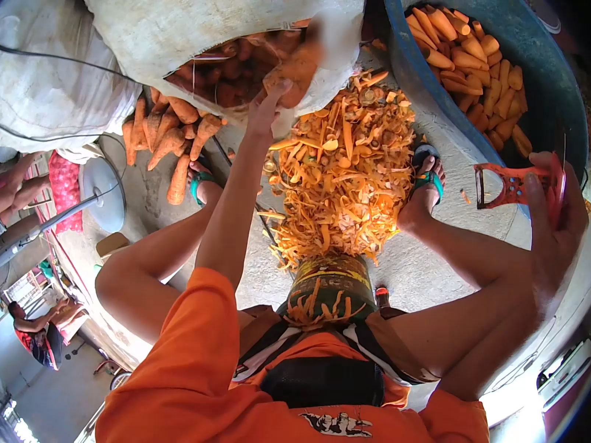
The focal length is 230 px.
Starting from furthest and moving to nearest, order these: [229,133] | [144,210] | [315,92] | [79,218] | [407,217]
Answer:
[79,218] → [144,210] → [229,133] → [407,217] → [315,92]

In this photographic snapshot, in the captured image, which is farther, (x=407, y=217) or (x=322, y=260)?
(x=322, y=260)

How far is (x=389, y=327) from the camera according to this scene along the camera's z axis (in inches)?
14.30

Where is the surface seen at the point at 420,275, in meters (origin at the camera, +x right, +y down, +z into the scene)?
(0.455, 0.191, 0.719)

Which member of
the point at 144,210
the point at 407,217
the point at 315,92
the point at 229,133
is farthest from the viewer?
the point at 144,210

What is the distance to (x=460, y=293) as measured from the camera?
2.280 ft

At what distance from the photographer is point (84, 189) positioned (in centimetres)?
85.0

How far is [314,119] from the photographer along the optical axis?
0.586 metres

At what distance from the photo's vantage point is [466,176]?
22.60 inches

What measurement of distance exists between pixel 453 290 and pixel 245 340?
800 millimetres

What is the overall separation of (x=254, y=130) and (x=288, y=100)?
86 mm

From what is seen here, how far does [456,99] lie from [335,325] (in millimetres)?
659

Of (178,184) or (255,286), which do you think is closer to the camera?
(178,184)

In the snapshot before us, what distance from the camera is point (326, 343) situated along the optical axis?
364mm

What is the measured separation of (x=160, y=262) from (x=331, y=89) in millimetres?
555

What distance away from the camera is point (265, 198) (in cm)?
71.7

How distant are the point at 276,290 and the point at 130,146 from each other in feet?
2.645

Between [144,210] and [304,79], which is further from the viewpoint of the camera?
[144,210]

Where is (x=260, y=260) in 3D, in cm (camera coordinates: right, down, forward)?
(-12.6, 14.0, 81.6)

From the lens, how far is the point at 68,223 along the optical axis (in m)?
0.852

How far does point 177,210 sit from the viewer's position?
2.662 ft

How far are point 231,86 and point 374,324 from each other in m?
0.665

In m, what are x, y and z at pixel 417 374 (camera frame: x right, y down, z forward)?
(0.216, 0.259, 0.285)
